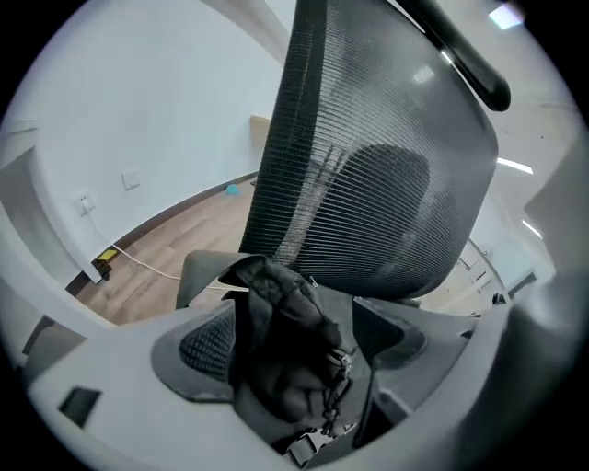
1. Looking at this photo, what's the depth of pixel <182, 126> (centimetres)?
Approximately 50.9 cm
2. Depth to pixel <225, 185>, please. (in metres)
Approximately 1.109 m
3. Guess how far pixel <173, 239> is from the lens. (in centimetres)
Approximately 63.8 cm
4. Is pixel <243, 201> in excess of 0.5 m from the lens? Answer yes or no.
Yes
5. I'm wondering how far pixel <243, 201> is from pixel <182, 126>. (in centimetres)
Approximately 70.0 cm
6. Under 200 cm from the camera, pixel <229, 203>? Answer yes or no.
Yes
